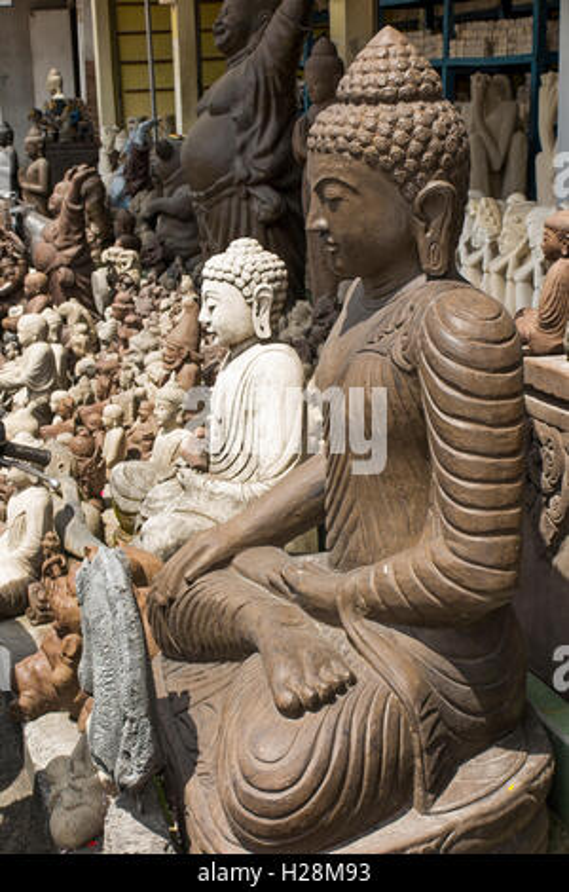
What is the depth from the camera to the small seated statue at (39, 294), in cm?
1030.5
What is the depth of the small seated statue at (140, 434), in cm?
603.1
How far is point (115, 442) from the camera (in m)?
5.914
